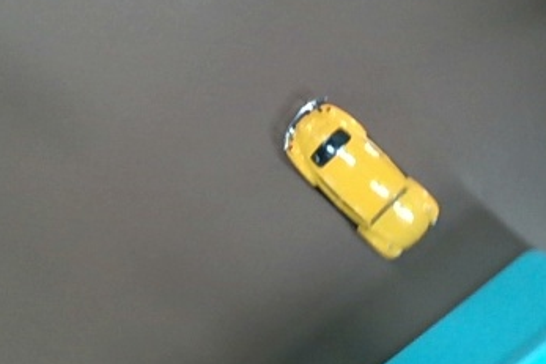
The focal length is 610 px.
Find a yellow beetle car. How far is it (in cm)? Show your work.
Position in the image: (391, 211)
Edges: (296, 115), (419, 239)
Apparent span = √((419 - 296)² + (239 - 115)²) = 175 px
Actual span ≈ 10.8 cm
Distance = focal length × actual span / apparent span = 610 × 10.8 / 175 = 37.6 cm
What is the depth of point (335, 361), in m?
0.41
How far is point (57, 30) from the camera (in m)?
0.37
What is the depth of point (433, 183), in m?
0.40
